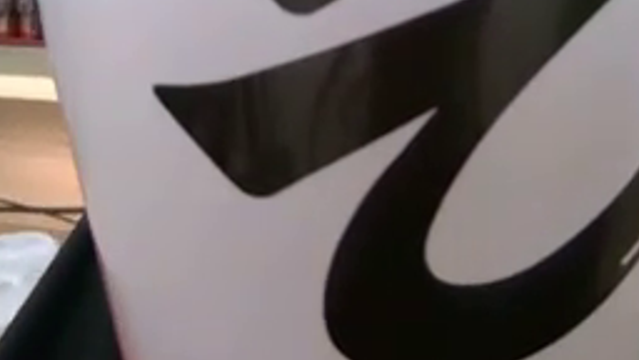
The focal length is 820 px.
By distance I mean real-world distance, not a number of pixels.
> I want to know how far pixel (x=330, y=258) is from pixel (x=180, y=51).
20 mm
> Please report the distance between the lens and pixel (x=180, y=51).
61 mm
> How far does pixel (x=330, y=258) lie from the point of view of this shot?
65 mm
> Looking at this photo, what's the depth of pixel (x=170, y=223)?
68 mm
> From this vantage point, how far off is pixel (x=180, y=91)?
62 mm
> How far from the camera would you say pixel (x=580, y=308) is?
70 mm
> How far does pixel (x=547, y=198) lie from the point of view of this shot?
64 mm
> How far from the camera would you say pixel (x=310, y=158) is?
61 mm
